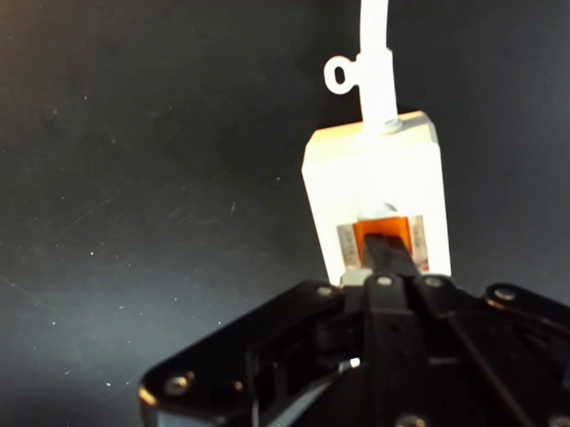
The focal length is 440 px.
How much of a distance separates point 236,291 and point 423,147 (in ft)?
0.475

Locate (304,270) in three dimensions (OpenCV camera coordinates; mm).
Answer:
(11, 32, 241)

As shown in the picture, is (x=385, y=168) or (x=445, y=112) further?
(x=445, y=112)

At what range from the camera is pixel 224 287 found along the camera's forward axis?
10.13 inches

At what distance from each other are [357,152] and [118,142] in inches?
4.86

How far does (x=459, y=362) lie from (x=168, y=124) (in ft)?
0.550

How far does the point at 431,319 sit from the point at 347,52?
0.118 metres

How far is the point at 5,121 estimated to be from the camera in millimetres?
226

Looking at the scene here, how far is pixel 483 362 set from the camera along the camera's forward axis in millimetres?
86

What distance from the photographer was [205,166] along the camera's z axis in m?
0.219

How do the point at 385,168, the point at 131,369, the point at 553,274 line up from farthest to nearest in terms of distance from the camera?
the point at 131,369
the point at 553,274
the point at 385,168

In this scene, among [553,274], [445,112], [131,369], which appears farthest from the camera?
[131,369]

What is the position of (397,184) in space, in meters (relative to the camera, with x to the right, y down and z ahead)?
(0.043, -0.011, 0.165)

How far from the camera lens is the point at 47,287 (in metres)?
0.283

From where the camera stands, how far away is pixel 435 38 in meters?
0.171

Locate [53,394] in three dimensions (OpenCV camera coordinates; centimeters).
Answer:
(-17.5, 13.8, 34.1)

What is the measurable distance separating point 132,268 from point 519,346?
22.2 cm

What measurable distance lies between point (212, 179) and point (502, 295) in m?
0.148

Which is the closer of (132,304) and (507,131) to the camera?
(507,131)

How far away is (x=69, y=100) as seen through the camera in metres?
0.214

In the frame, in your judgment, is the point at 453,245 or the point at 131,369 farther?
the point at 131,369

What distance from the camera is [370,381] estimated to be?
8.1cm

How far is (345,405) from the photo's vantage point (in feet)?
0.272
